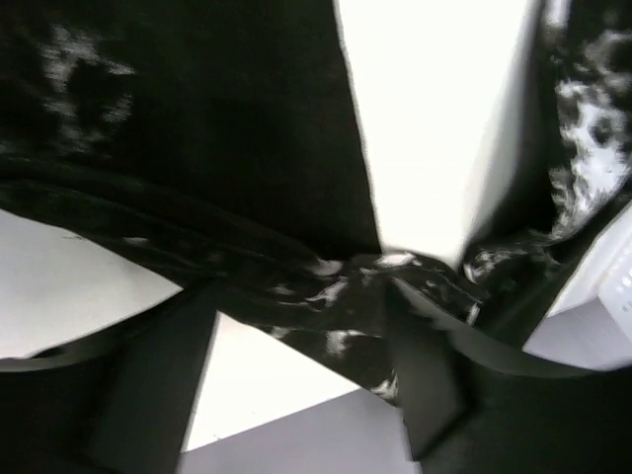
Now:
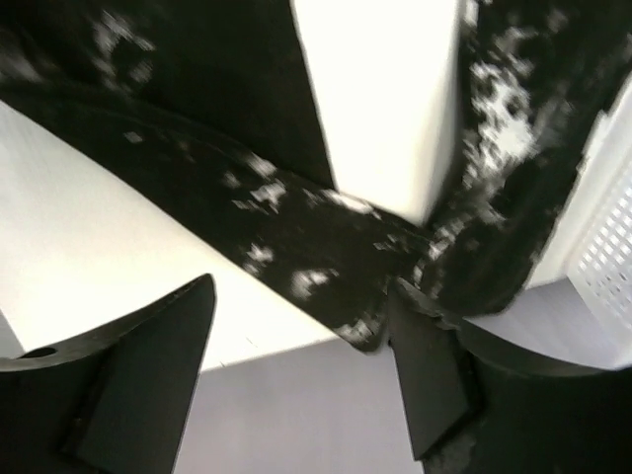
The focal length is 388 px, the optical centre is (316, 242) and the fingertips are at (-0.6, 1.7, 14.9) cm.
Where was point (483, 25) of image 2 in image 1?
[574, 27]
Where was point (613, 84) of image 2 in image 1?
out of view
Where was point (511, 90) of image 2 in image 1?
[598, 111]
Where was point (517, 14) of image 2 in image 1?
[616, 12]
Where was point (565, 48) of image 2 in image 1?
out of view
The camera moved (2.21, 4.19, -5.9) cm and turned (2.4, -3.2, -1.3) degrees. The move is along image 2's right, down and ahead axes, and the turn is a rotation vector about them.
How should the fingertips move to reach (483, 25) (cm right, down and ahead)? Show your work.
Same point in image 1: (574, 27)
Lens distortion: small
Without the rotation = (574, 27) rotated by (-2.4, 3.2, 1.3) degrees = (605, 46)
Disparity in x = 605 - 483 = 122 px
Pixels from centre = 605 - 316 = 289 px
Depth = (focal length * move right - pixels from centre * move ahead) / disparity = (388 * 2.21 - 289 * (-5.9)) / 122 = (857.48 - (-1705.1)) / 122 = 2562.58 / 122 = 21.0 cm
Right of the camera ~ 9.2 cm
Down from the camera ~ -11.9 cm
Offset = (right, down, depth) - fingertips = (9.2, -11.9, 21.0) - (-0.6, 1.7, 14.9) = (9.8, -13.6, 6.1) cm
Between the fingers? no
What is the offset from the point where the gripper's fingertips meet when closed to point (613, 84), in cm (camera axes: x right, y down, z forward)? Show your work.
Same point in image 1: out of view, so can't triangulate
Estimated depth ~ 25.0 cm
Right of the camera ~ 19.4 cm
Down from the camera ~ -10.4 cm
Offset = (right, down, depth) - fingertips = (19.4, -10.4, 25.0) - (-0.6, 1.7, 14.9) = (20.0, -12.1, 10.1) cm
Between the fingers? no
